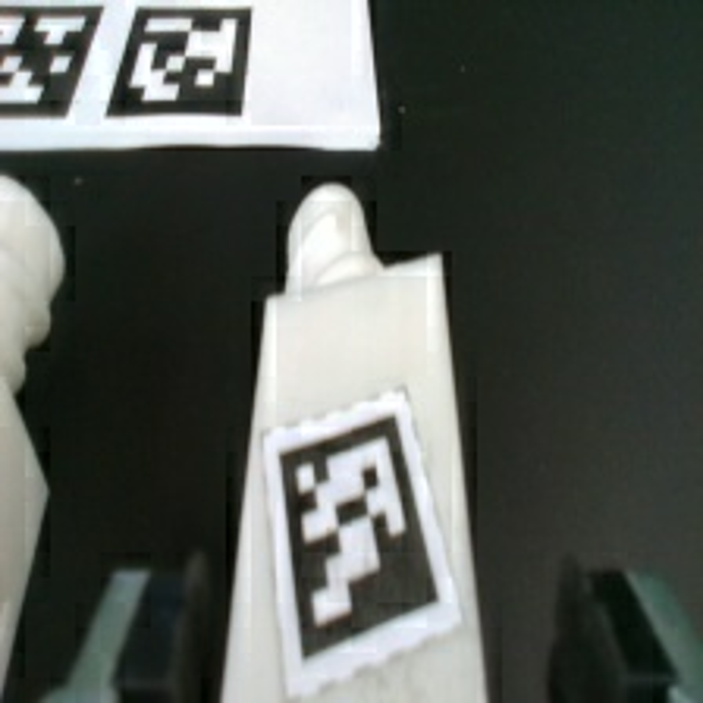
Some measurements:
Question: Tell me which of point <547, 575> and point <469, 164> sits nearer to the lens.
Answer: Point <547, 575>

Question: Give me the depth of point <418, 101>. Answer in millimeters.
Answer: About 189 mm

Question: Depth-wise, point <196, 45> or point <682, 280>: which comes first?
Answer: Point <682, 280>

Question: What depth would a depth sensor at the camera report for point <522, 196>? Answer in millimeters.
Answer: About 168 mm

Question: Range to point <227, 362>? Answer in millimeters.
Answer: About 133 mm

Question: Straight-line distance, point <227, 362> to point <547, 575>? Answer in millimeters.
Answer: About 85 mm

